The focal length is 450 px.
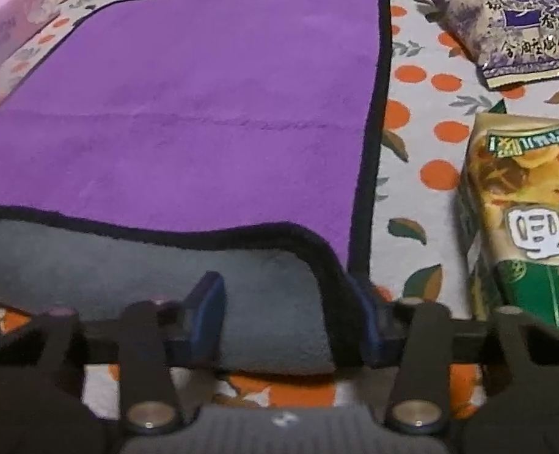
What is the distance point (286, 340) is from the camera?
15.0 cm

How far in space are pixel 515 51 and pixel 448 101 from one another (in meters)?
0.067

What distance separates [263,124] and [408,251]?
11.3 centimetres

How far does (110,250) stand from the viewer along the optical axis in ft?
0.640

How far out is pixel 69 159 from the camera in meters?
0.254

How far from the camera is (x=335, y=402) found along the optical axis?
154 millimetres

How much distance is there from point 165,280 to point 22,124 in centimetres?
20.7

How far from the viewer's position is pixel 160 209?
8.71 inches

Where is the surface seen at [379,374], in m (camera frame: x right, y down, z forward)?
(0.036, 0.055, 0.158)

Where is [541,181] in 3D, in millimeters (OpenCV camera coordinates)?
(101, -15, 153)

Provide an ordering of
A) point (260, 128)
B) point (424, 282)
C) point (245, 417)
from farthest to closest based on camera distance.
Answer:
point (260, 128) → point (424, 282) → point (245, 417)

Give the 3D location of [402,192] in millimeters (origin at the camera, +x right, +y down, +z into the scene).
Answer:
(59, -16, 212)

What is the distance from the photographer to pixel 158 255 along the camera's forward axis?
0.622 feet

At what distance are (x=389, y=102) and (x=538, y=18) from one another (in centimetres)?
13.6

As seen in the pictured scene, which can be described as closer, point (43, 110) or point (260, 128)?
point (260, 128)

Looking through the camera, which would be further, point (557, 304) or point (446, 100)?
point (446, 100)

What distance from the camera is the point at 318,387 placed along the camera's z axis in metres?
0.159

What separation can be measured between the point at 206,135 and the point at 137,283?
112 millimetres

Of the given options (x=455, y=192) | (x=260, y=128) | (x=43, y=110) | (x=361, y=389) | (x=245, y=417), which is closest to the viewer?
(x=245, y=417)

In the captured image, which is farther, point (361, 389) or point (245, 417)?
point (361, 389)

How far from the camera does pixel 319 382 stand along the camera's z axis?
0.525 ft

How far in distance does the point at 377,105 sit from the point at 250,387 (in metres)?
0.171

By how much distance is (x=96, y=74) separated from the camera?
1.025 feet
